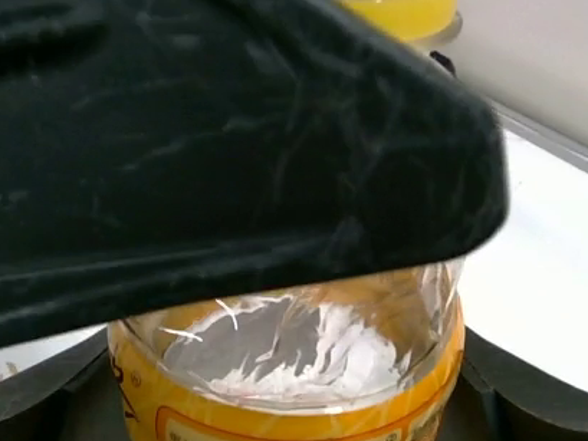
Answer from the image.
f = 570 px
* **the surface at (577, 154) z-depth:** 27.6 in
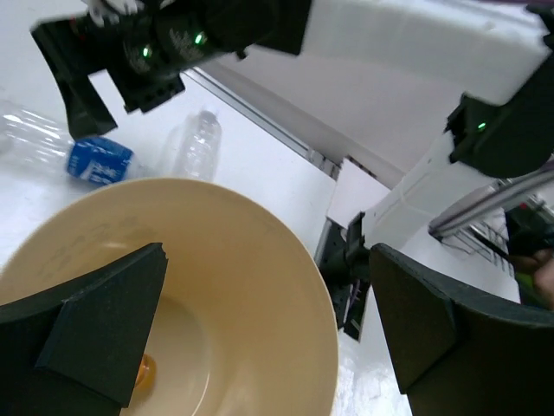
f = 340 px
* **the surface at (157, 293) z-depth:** 5.6 in
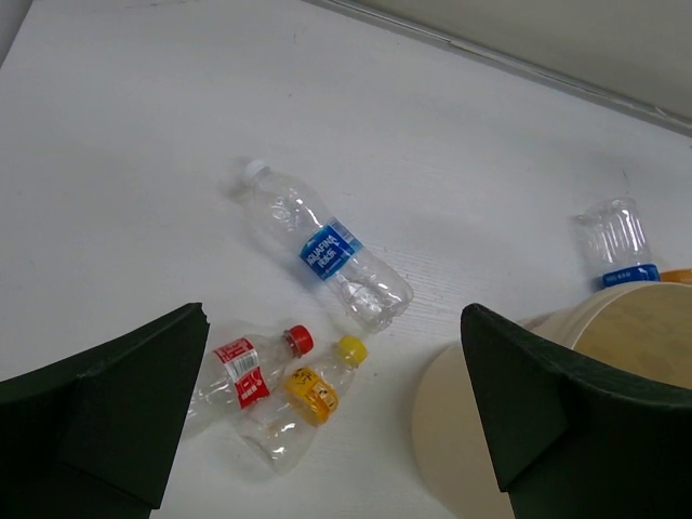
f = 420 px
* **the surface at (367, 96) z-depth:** 22.3 in
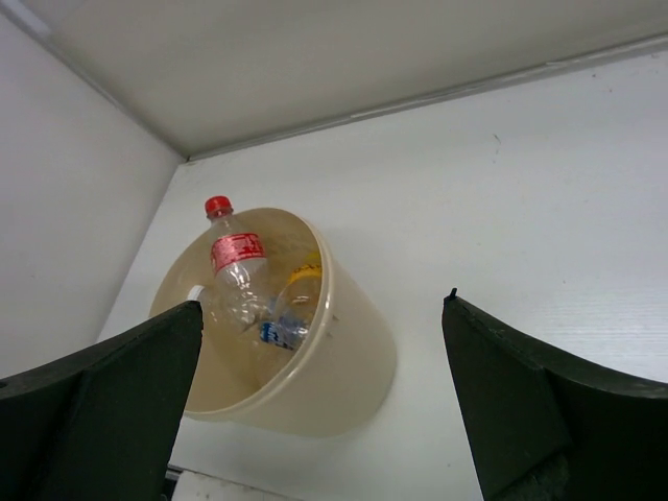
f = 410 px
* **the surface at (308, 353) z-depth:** 14.3 in
